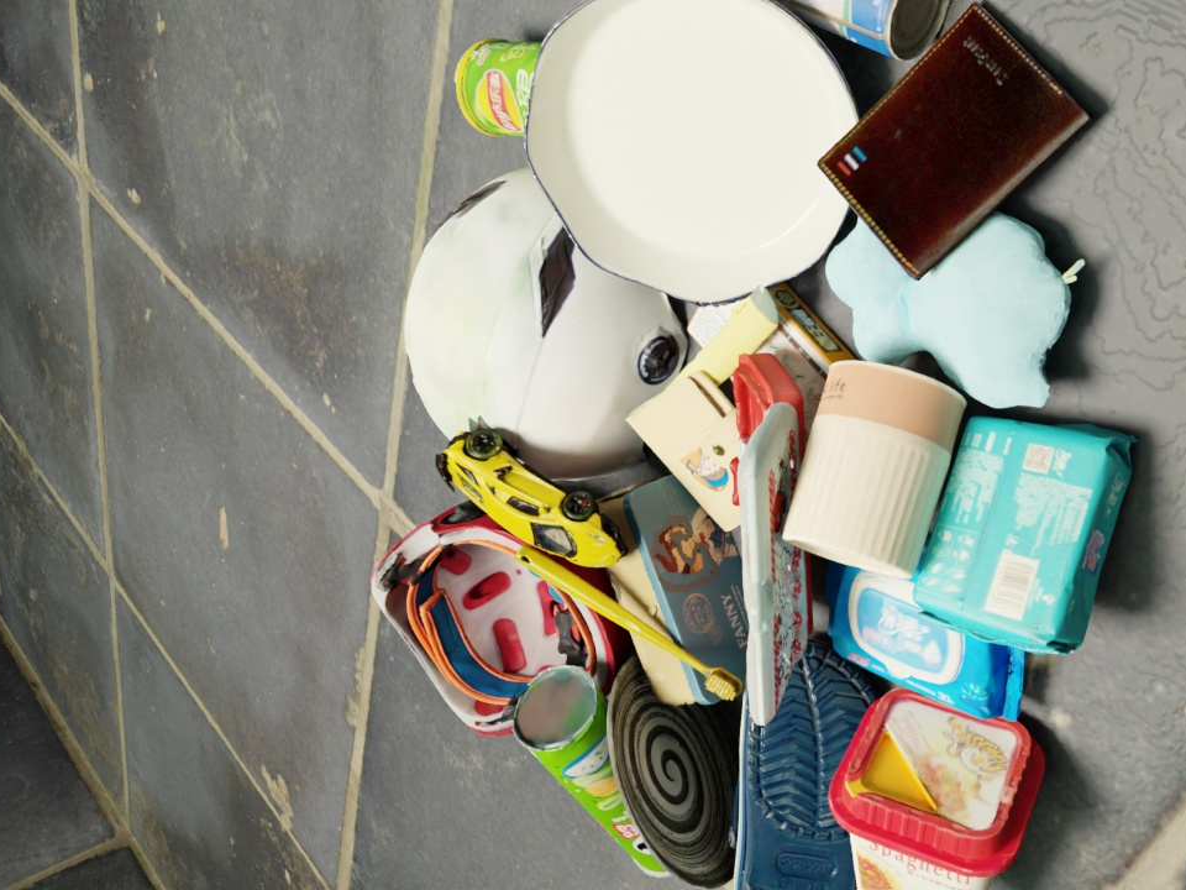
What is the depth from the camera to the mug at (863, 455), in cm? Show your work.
Edge pixels: (902, 367), (846, 564)
True size parallel to the image plane ≈ 12.0 cm
Apparent size = √((902 − 846)² + (564 − 367)²) = 205 px
Focal length ≈ 1130 px
Depth = focal length × true size ÷ apparent size = 1130 × 12.0 ÷ 205 = 66.1 cm
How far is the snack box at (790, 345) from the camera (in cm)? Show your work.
Edge pixels: (690, 312), (818, 402)
True size parallel to the image plane ≈ 10.5 cm
Apparent size = √((818 − 690)² + (402 − 312)²) = 156 px
Depth = focal length × true size ÷ apparent size = 1130 × 10.5 ÷ 156 = 76.1 cm
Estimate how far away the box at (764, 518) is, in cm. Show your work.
Edge pixels: (759, 354), (773, 718)
True size parallel to the image plane ≈ 23.1 cm
Apparent size = √((773 − 759)² + (718 − 354)²) = 364 px
Depth = focal length × true size ÷ apparent size = 1130 × 23.1 ÷ 364 = 71.7 cm
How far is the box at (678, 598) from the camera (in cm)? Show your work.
Edge pixels: (664, 477), (691, 705)
True size parallel to the image plane ≈ 17.4 cm
Apparent size = √((691 − 664)² + (705 − 477)²) = 230 px
Depth = focal length × true size ÷ apparent size = 1130 × 17.4 ÷ 230 = 85.5 cm
